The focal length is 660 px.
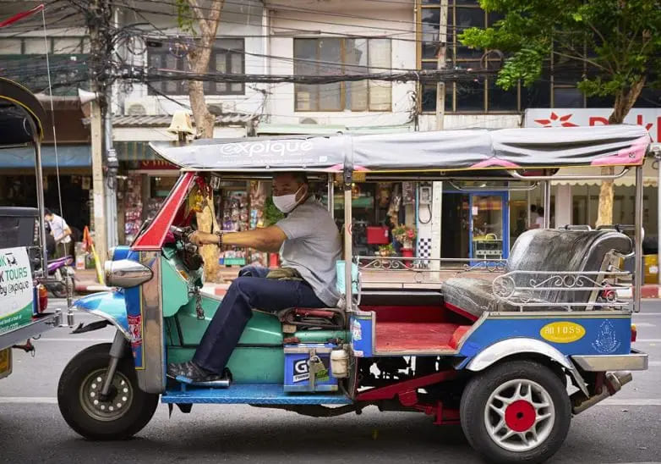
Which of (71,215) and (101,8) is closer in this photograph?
(101,8)

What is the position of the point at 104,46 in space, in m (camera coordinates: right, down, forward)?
(-5.28, -4.33, 15.41)

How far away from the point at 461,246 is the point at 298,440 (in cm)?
1456

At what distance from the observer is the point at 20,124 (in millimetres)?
6230

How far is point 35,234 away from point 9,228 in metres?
1.04

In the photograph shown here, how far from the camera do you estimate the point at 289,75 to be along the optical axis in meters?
18.0

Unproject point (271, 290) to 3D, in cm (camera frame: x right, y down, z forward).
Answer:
(-40, 40, 452)

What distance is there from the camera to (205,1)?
59.1ft

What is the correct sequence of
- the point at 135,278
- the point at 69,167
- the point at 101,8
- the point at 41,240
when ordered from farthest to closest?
the point at 69,167, the point at 101,8, the point at 41,240, the point at 135,278

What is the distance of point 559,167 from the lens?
4207 mm

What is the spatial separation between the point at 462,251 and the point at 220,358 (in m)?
15.1

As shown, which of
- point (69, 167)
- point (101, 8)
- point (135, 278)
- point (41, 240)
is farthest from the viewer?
point (69, 167)

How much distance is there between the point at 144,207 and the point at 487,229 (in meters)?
9.77

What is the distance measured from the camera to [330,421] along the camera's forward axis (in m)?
5.36

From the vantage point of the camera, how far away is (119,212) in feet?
61.7

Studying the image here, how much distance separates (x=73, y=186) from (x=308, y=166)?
1659cm

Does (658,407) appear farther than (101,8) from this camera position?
No

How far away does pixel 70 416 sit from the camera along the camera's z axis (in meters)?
4.63

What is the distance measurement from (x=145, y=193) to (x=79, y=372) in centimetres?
1496

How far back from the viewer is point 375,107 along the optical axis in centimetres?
1877

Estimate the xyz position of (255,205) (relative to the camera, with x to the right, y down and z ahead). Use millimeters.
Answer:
(-1963, -699, 17328)

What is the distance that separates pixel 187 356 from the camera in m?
4.58
